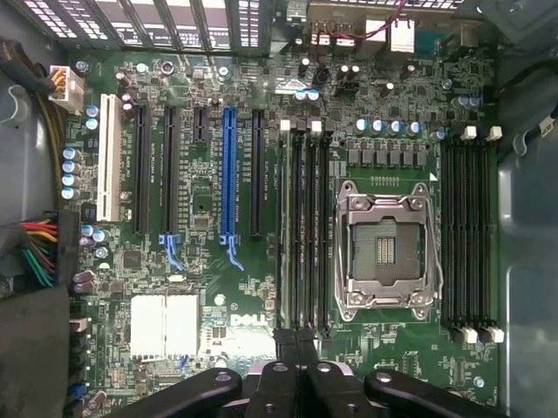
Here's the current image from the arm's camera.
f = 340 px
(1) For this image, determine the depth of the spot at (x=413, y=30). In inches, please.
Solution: I'd estimate 9.3 in.
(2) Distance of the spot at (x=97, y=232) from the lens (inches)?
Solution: Roughly 9.3 in.
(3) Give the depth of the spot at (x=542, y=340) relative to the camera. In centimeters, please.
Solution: Estimated at 22.9 cm.
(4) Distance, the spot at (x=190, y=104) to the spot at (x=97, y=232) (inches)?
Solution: ~4.4 in
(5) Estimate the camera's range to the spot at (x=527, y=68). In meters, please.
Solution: It's about 0.237 m away.
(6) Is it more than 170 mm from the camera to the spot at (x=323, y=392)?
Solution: no
